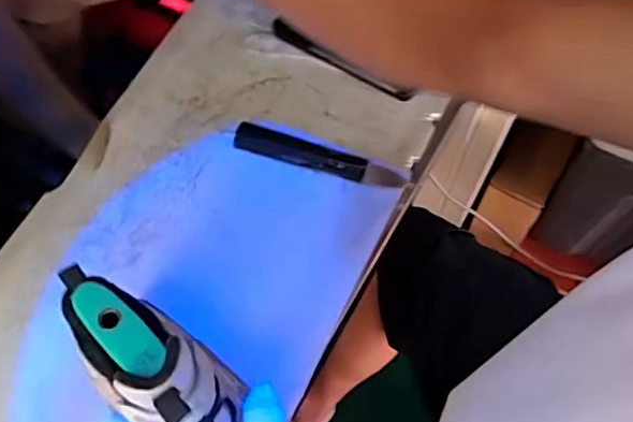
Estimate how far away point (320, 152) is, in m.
0.58
